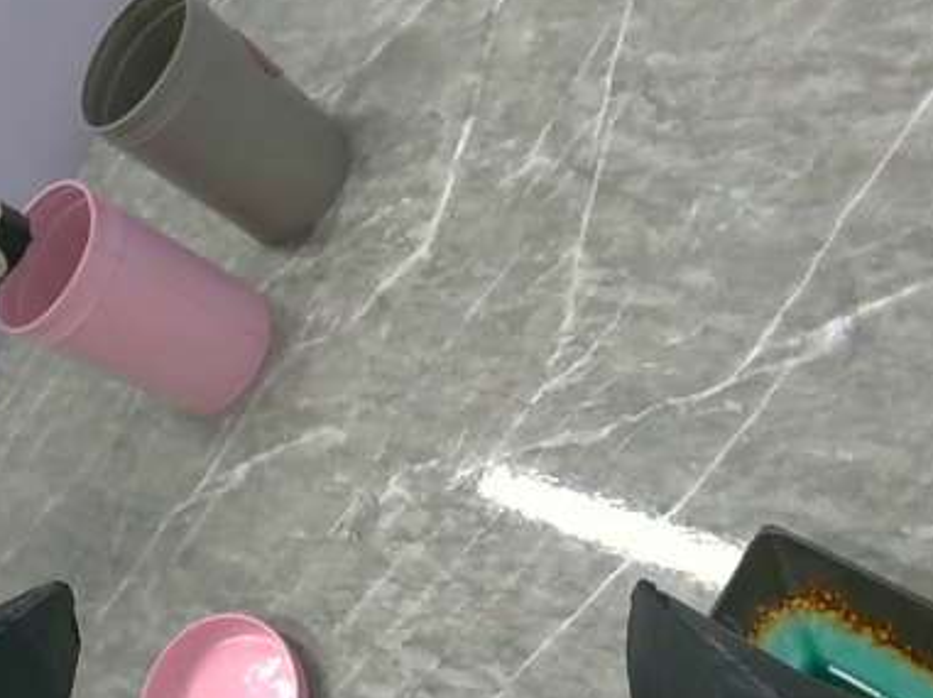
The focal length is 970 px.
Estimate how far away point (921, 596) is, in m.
0.370
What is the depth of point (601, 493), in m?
0.495
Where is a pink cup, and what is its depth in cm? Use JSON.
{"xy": [104, 290], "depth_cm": 58.7}
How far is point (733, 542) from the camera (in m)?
0.447
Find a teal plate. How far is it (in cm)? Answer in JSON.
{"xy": [828, 615], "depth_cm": 39.6}
